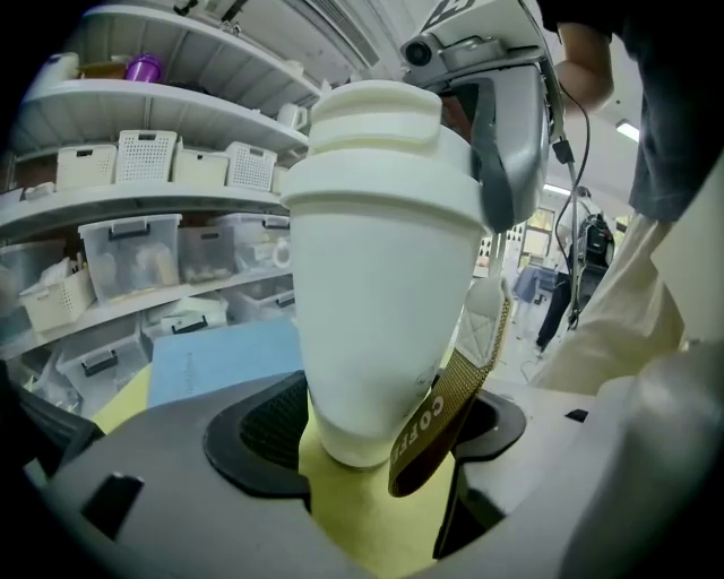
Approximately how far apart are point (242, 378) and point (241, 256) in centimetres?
81.0

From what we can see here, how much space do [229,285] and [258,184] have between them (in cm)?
54.1

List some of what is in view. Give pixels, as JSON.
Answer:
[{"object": "brown woven strap", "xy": [449, 409]}]

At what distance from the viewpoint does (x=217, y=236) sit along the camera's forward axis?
23.38 inches

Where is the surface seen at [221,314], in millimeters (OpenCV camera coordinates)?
(-764, 142, 723)

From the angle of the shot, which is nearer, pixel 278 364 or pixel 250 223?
pixel 278 364

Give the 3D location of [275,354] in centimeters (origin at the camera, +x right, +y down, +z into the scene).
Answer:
(-12.4, 8.9, 20.3)

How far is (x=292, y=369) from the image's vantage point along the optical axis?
19.0 cm

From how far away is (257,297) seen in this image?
966 millimetres

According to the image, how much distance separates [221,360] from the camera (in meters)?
0.16

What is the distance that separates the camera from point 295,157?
110.5 centimetres

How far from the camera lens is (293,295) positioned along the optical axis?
3.365 ft

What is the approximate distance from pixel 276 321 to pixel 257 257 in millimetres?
727

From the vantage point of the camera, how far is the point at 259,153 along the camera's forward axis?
2.153 ft

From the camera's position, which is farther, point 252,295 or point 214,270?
point 252,295

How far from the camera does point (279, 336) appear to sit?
0.778 feet

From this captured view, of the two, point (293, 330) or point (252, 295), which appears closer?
point (293, 330)

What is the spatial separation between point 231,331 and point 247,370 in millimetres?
82
